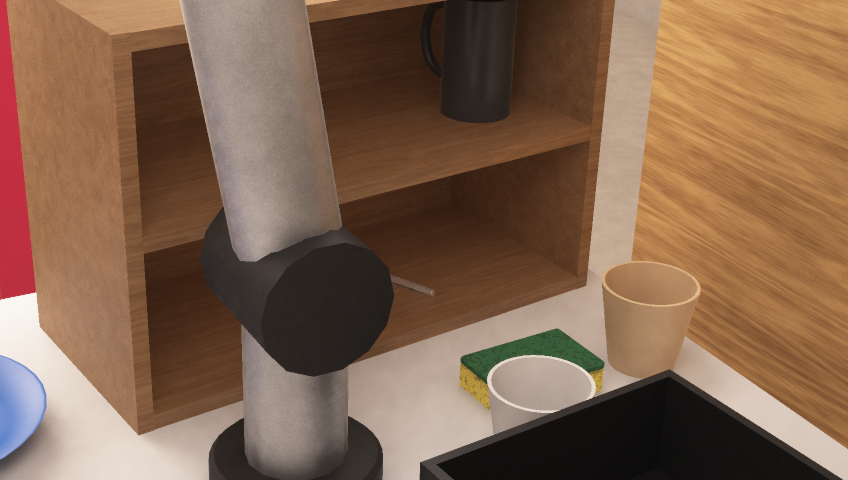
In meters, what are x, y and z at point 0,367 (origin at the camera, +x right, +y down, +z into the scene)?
(-0.344, 0.103, 1.078)

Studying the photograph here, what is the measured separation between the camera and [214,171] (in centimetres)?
108.3

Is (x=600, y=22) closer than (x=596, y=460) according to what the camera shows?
No

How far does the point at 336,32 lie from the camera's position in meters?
1.250

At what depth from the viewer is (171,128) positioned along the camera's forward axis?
1.166m

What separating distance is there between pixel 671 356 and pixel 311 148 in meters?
0.443

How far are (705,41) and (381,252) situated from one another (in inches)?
17.12

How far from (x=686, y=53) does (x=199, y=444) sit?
73.8cm

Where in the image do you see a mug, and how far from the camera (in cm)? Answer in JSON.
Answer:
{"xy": [473, 57], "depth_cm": 117.9}

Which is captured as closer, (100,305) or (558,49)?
(100,305)

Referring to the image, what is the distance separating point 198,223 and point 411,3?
23.8 cm

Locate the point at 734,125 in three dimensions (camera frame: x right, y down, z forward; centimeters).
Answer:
(33.3, -12.3, 142.4)

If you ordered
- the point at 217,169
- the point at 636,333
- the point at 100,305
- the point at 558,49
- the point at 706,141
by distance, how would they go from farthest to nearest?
the point at 706,141, the point at 558,49, the point at 636,333, the point at 100,305, the point at 217,169

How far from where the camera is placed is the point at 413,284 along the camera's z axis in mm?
1235

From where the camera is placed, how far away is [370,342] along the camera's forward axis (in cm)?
89.0

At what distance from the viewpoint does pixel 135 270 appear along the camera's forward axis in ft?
3.201

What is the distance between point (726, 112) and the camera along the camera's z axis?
1431 millimetres

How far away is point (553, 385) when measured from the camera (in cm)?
101.8
